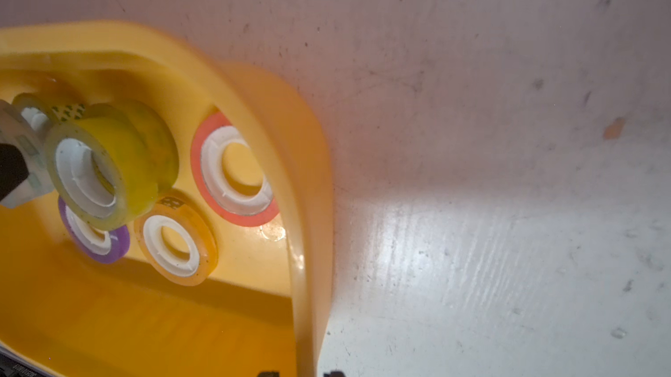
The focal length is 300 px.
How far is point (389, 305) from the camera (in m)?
0.15
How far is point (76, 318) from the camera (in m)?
0.21
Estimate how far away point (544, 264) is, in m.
0.12
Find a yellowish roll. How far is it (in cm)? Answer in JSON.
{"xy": [92, 148], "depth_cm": 14.0}
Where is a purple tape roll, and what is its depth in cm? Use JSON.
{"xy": [107, 247], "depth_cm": 21.1}
